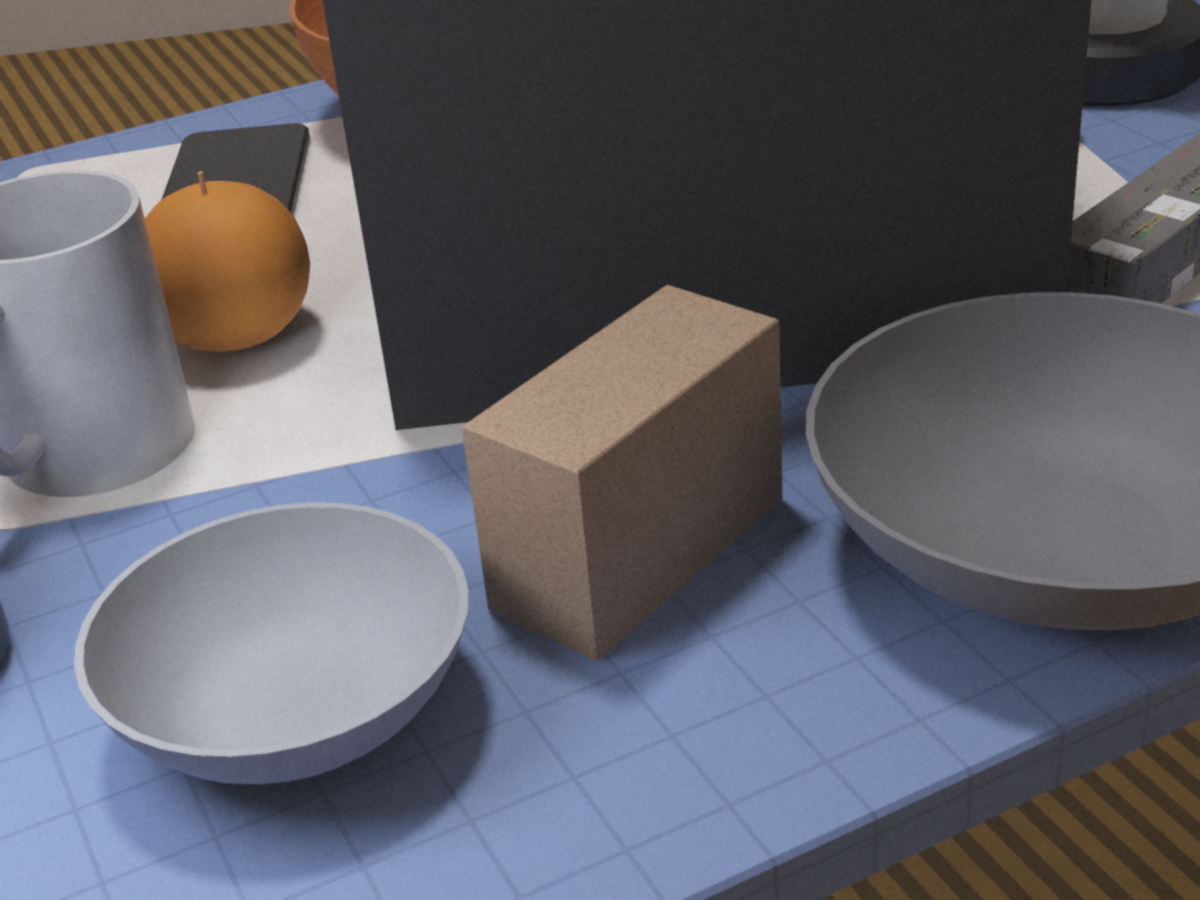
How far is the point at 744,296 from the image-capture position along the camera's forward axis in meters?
0.75

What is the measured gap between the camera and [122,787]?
0.60 m

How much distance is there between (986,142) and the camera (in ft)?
2.36

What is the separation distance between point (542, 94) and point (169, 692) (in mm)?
272

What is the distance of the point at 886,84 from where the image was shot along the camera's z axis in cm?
70.1

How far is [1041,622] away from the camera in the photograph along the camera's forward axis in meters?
0.59

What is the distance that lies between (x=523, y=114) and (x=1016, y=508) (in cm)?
25.0

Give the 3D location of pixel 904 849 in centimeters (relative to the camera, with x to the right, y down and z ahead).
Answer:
(10.1, 13.3, 57.8)

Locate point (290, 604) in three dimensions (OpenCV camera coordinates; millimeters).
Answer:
(-117, 58, 656)

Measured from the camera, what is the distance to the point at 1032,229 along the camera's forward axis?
74.4 centimetres

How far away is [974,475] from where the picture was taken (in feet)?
2.31

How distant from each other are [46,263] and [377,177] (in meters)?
0.14

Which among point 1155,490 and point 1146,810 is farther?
point 1146,810

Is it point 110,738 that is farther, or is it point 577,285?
point 577,285

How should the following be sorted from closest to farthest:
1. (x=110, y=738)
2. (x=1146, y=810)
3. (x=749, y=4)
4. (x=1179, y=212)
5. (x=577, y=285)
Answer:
1. (x=110, y=738)
2. (x=749, y=4)
3. (x=577, y=285)
4. (x=1179, y=212)
5. (x=1146, y=810)

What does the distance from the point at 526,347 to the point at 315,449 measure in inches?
4.07

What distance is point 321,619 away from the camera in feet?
2.14

